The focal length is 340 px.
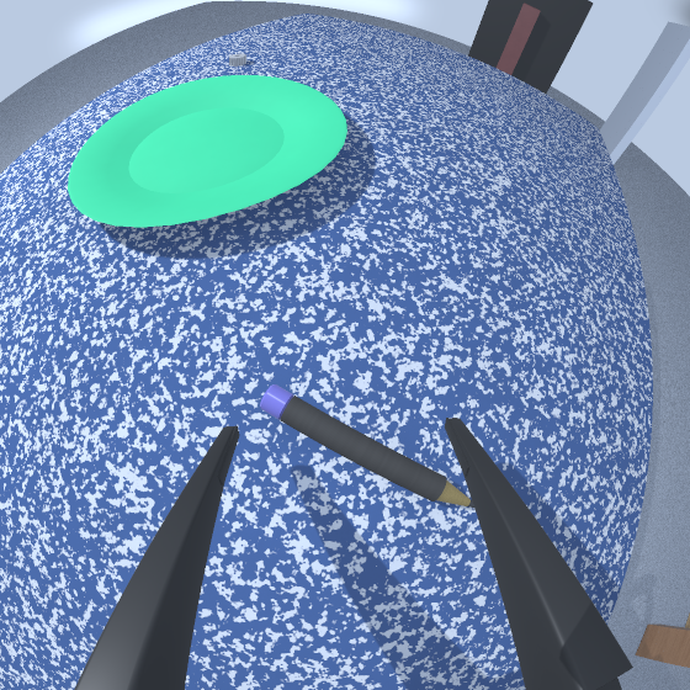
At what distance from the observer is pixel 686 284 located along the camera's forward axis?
1.43m

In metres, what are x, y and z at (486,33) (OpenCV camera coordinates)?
(0.906, -1.997, 1.353)

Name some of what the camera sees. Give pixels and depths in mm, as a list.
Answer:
- plate (205, 150): 230 mm
- marker (360, 447): 145 mm
- gear (237, 59): 316 mm

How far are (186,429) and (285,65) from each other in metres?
0.45

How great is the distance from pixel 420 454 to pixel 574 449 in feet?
0.36

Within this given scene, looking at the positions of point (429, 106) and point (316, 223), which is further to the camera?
point (429, 106)

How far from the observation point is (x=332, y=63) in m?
0.35

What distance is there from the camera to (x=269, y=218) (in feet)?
0.69

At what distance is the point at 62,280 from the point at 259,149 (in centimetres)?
18.2

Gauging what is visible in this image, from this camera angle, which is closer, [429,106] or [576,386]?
[576,386]

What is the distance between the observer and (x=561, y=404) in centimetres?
18.4

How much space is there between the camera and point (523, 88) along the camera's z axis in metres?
0.45

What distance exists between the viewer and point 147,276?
0.594 ft

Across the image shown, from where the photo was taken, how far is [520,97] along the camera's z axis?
1.366 ft

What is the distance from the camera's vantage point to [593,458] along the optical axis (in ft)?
0.56

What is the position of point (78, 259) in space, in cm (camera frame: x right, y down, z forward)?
(-18.9, -6.1, 17.9)

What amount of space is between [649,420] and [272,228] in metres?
0.33

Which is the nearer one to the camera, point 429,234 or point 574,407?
point 574,407
